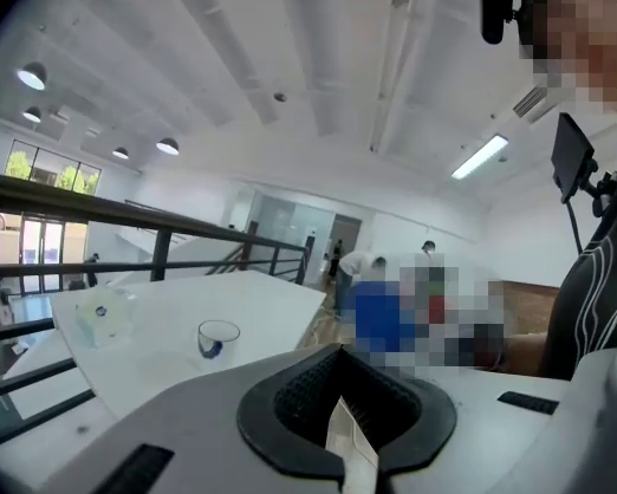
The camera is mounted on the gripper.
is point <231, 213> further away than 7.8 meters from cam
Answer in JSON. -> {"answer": false}
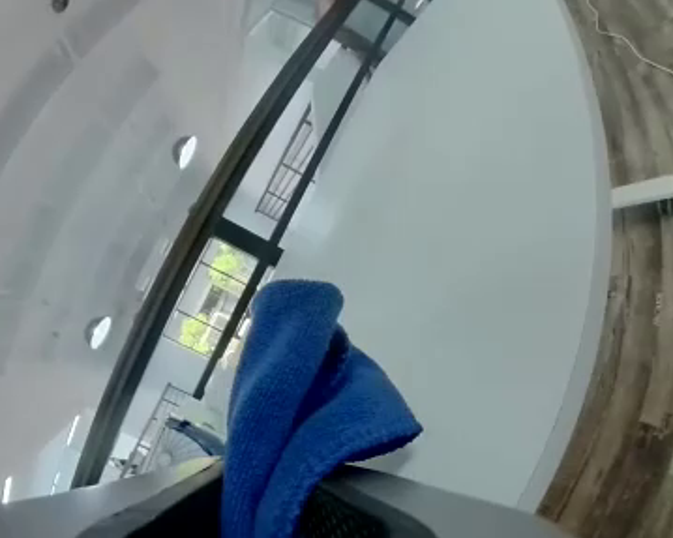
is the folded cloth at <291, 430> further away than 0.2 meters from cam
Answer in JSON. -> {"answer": false}
